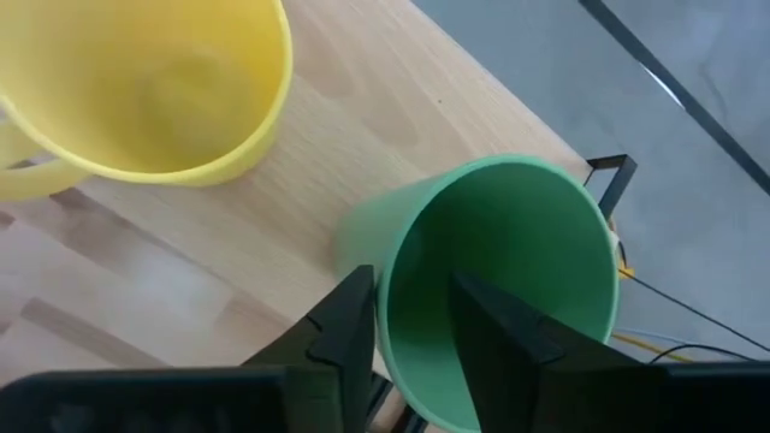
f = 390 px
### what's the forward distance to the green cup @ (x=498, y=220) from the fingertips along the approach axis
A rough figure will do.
5 centimetres

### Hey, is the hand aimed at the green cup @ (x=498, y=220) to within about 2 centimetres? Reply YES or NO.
NO

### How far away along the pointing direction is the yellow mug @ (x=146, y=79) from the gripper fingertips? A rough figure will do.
11 centimetres

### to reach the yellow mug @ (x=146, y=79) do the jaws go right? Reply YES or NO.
NO

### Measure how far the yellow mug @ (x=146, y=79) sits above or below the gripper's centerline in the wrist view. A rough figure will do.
5 centimetres up

